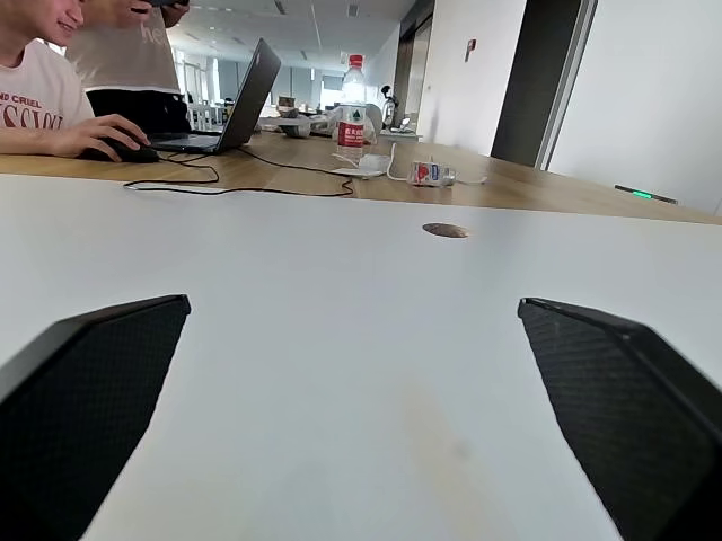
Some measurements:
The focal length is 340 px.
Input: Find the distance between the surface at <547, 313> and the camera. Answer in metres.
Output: 0.08 m from the camera.
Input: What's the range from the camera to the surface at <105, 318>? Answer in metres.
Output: Approximately 0.07 m.
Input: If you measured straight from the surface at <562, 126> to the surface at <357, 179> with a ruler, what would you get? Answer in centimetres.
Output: The distance is about 193 cm.
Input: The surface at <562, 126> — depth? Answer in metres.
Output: Around 1.91 m.
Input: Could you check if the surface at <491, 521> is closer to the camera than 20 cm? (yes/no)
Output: Yes
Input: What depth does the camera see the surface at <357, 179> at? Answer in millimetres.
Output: Roughly 519 mm from the viewpoint.
